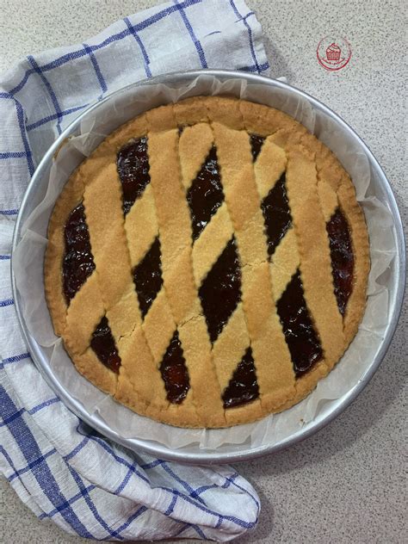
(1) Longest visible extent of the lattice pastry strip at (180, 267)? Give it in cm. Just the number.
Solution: 20.8
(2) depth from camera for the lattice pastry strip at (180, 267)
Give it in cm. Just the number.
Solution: 60.2
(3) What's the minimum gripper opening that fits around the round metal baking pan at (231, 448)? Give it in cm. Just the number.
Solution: 27.9
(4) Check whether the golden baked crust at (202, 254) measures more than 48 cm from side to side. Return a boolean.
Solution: False
